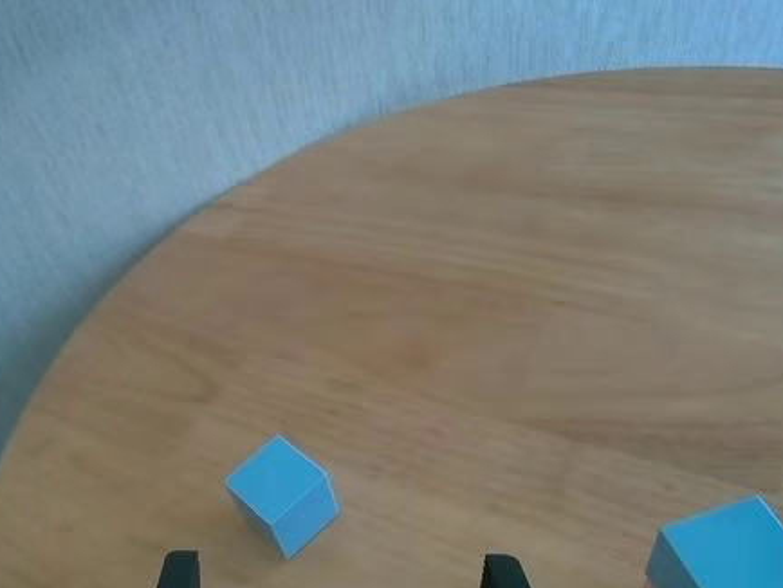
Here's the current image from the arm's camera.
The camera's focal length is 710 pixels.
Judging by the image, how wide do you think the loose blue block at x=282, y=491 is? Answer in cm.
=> Around 4.2 cm
